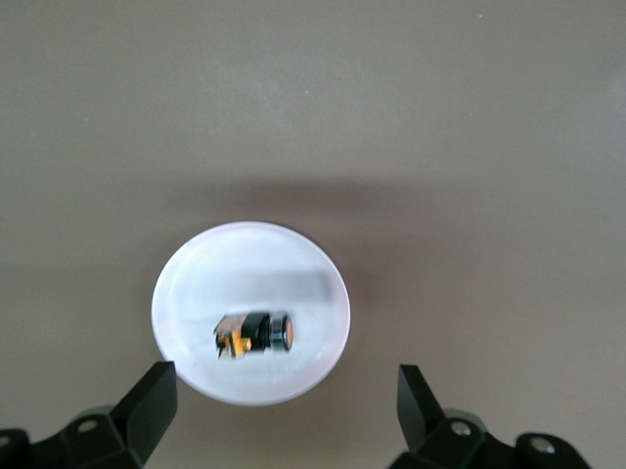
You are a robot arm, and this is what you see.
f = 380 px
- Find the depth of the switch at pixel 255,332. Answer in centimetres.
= 33.8
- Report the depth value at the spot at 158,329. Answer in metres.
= 0.354
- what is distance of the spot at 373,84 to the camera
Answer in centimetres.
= 32.8
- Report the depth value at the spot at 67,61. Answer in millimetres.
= 316
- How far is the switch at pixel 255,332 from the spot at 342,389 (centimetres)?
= 12.5
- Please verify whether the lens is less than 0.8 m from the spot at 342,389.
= yes
